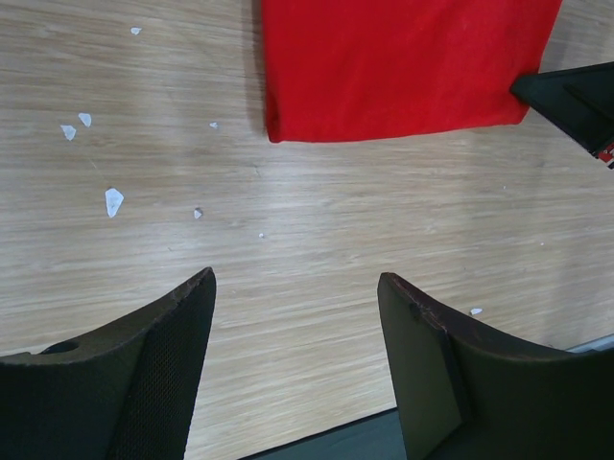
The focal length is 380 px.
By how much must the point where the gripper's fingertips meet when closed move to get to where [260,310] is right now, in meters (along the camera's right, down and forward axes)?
(-0.031, 0.038, 0.124)

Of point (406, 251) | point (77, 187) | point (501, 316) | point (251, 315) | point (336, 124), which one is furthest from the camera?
point (501, 316)

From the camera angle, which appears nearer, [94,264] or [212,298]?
[212,298]

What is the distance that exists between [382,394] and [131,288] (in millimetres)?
255

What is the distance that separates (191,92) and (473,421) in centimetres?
20.4

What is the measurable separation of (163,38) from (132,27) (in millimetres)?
15

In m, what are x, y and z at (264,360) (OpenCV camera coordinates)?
(-0.034, 0.099, 0.289)

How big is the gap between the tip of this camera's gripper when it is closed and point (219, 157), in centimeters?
11.2

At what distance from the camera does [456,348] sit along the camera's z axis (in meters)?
0.076

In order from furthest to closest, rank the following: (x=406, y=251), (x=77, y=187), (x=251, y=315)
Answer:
(x=406, y=251)
(x=251, y=315)
(x=77, y=187)

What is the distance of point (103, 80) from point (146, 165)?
0.153ft

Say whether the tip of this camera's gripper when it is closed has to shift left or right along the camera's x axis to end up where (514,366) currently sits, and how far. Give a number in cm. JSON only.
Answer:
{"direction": "right", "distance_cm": 3.4}

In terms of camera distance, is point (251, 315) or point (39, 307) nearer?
point (39, 307)

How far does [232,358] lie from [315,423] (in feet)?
0.378

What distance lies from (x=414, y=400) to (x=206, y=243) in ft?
0.560

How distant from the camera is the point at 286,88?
213 millimetres

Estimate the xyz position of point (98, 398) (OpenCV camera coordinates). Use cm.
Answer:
(-3.5, 2.8, 6.2)

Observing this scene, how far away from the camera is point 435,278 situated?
13.48 inches

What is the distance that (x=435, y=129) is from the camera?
0.272m

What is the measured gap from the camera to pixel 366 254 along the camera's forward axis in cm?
29.9

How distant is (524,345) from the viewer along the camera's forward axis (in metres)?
0.075

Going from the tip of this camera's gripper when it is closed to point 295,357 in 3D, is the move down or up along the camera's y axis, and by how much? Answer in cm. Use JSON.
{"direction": "down", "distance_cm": 8.3}

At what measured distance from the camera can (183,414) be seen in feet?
0.354

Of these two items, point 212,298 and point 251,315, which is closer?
point 212,298

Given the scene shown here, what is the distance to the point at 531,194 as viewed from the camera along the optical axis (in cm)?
36.5

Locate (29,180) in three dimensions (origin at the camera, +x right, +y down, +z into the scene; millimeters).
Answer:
(-142, -26, 190)

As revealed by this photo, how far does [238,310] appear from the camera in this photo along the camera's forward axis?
265mm
